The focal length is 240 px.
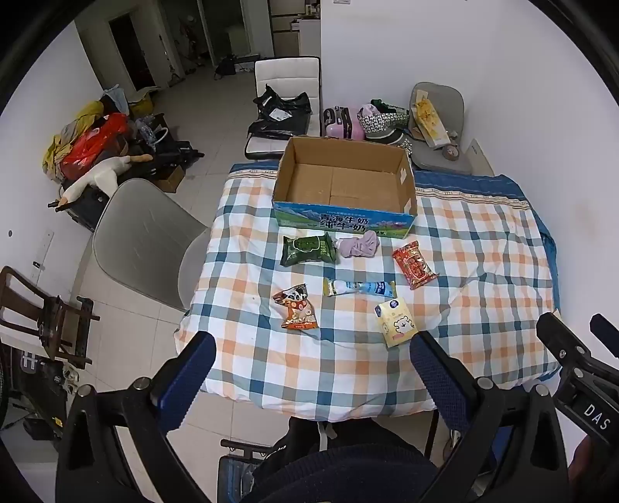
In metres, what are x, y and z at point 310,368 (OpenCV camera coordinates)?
(-0.002, 0.214, 0.443)

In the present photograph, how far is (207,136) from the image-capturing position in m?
1.943

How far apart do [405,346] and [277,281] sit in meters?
0.320

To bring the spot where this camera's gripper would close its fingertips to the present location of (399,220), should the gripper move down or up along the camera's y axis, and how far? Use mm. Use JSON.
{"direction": "up", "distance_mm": 130}

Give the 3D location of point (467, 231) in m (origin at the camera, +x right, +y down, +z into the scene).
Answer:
(0.457, -0.091, 0.582)

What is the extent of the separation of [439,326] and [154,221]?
95.8cm

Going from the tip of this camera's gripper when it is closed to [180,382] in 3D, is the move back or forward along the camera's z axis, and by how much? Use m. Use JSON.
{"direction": "back", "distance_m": 0.056}

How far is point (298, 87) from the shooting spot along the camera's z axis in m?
1.144

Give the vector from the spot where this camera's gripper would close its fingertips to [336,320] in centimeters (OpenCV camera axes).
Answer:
(5.3, 8.8, 36.0)

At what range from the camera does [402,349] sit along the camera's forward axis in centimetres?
46.4

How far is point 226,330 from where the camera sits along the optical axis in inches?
18.88

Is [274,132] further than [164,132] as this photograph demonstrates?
No

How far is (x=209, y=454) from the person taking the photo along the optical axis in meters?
0.887

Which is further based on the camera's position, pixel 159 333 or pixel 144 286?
pixel 159 333

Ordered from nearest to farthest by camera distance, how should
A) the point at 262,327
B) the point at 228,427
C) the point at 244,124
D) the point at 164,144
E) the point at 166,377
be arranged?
the point at 166,377, the point at 262,327, the point at 228,427, the point at 164,144, the point at 244,124

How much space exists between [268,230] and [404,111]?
1.284m

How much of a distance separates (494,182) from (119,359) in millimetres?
2197

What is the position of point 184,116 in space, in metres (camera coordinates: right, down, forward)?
(-1.546, -1.774, 2.188)

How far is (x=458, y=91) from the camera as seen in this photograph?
3.169 ft

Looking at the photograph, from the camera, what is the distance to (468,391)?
6.3 cm

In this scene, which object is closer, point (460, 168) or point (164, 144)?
point (460, 168)

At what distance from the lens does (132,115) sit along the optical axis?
1.471 m

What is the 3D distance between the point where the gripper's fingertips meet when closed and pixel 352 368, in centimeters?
36.9

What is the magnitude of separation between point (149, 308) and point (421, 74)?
2196 millimetres

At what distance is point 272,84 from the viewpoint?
1.123 m

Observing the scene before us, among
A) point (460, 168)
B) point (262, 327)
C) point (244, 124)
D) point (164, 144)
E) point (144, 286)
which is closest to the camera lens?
point (262, 327)

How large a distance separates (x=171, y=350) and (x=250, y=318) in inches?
39.24
